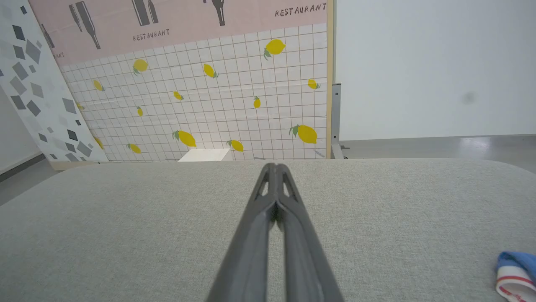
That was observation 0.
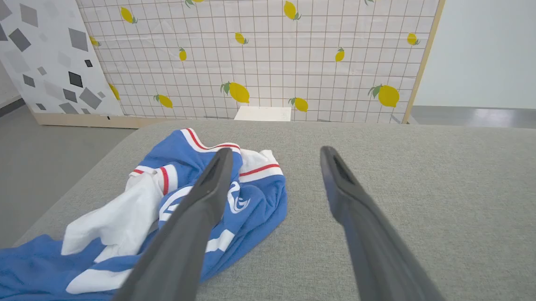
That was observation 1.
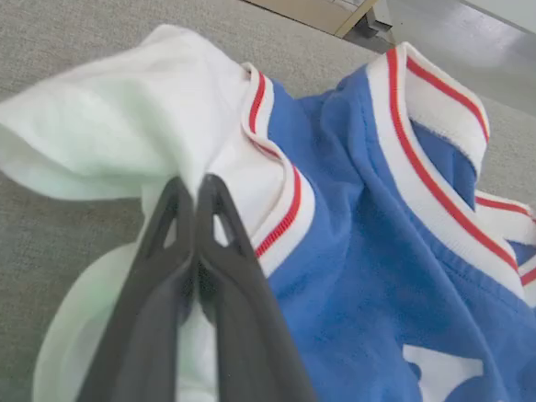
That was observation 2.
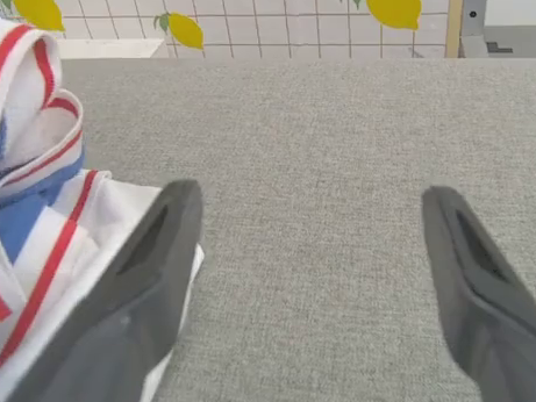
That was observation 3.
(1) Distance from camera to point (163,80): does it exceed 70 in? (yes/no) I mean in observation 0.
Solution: No
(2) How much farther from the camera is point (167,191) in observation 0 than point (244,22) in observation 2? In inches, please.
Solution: 4.8 in
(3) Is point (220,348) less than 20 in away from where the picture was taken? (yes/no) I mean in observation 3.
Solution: Yes
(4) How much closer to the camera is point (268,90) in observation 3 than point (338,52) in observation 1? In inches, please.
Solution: 17.7 in
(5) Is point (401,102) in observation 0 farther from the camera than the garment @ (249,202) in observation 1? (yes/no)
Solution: Yes
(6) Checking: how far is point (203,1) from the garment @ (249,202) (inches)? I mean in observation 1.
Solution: 30.8 in
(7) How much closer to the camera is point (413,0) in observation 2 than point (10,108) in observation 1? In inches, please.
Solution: 10.9 in
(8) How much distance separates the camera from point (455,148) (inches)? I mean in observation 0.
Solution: 39.3 in
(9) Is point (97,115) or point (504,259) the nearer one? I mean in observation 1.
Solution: Point (504,259)
